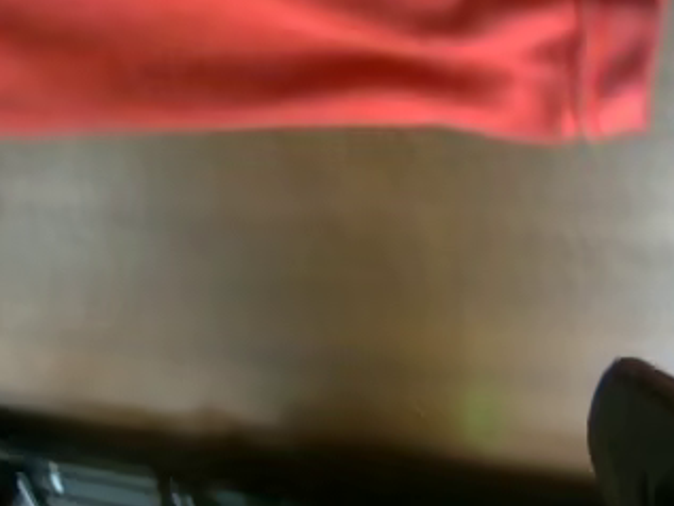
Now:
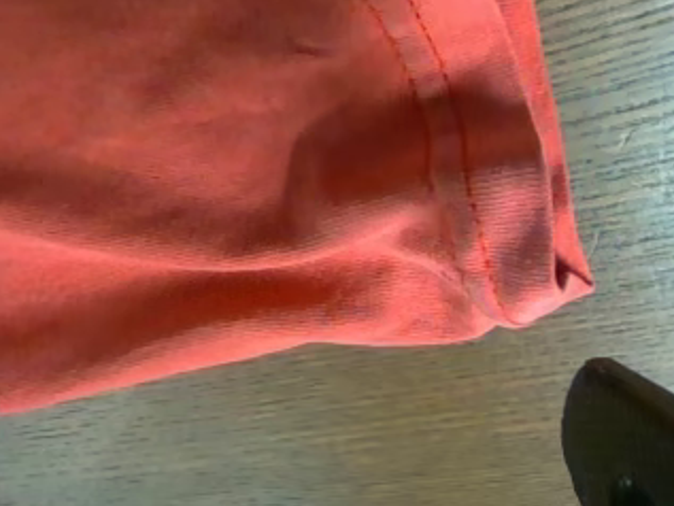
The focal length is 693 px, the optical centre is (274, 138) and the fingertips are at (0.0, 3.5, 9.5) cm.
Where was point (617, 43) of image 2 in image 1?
out of view
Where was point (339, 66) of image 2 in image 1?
out of view
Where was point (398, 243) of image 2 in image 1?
[529, 59]
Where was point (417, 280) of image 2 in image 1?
[532, 90]
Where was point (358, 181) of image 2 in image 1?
[517, 6]
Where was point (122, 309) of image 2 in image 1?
[307, 64]
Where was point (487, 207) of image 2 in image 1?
[605, 46]
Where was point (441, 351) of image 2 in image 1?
[519, 153]
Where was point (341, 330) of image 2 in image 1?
[465, 114]
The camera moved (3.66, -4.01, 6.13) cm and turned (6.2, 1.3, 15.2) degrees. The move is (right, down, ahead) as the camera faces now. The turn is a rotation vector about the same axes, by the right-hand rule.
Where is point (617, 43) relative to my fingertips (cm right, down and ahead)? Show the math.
Same point in image 1: out of view, so can't triangulate
Depth ≈ 11.9 cm
Right of the camera = (x - centre x) · depth / focal length = (617 - 274) · 11.9 / 693 = 5.9 cm
Down from the camera = (y - centre y) · depth / focal length = (43 - 138) · 11.9 / 693 = -1.6 cm
Offset = (right, down, depth) - fingertips = (5.9, -1.6, 11.9) - (0.0, 3.5, 9.5) = (5.9, -5.1, 2.4) cm
Would closing now pinch that exact spot? no
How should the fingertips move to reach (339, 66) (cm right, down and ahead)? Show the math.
Same point in image 1: out of view, so can't triangulate
Depth ≈ 12.8 cm
Right of the camera = (x - centre x) · depth / focal length = (339 - 274) · 12.8 / 693 = 1.2 cm
Down from the camera = (y - centre y) · depth / focal length = (66 - 138) · 12.8 / 693 = -1.3 cm
Offset = (right, down, depth) - fingertips = (1.2, -1.3, 12.8) - (0.0, 3.5, 9.5) = (1.2, -4.8, 3.3) cm
Would closing now pinch that exact spot? no
